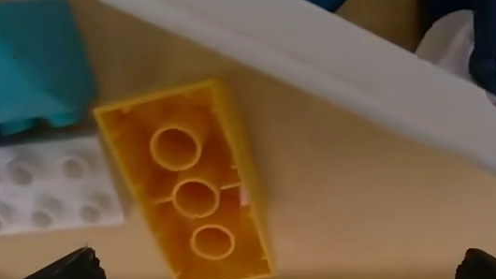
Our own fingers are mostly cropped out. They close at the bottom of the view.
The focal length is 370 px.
[request] How far are the gripper fingertips from the yellow block at pixel column 191, row 189? (in centimetres)
[reply] approx. 3.7 cm
[request] What is the lateral distance, with direction, from the gripper tips to the white block at pixel column 48, row 185? (in centimetres)
[reply] left by 7.6 cm
[request] How far forward until the jaws are level with the white block at pixel column 48, row 185? (in centimetres)
[reply] approx. 3.0 cm
